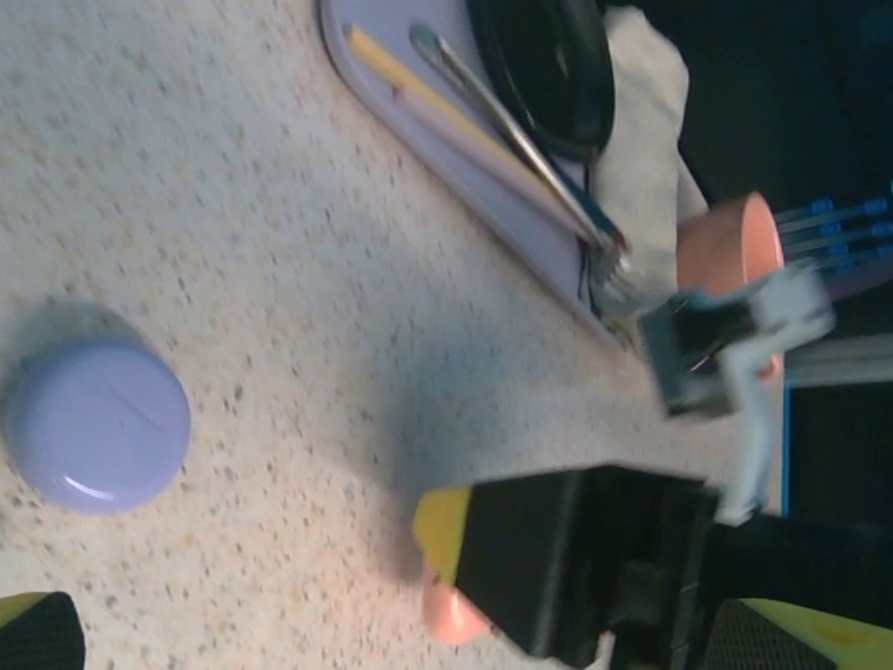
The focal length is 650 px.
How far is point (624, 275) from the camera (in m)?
0.409
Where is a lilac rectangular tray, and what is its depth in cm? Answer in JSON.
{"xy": [544, 243], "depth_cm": 38.4}
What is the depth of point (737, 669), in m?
0.088
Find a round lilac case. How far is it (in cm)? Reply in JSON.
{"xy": [97, 418], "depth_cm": 17.2}
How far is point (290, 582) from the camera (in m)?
0.236
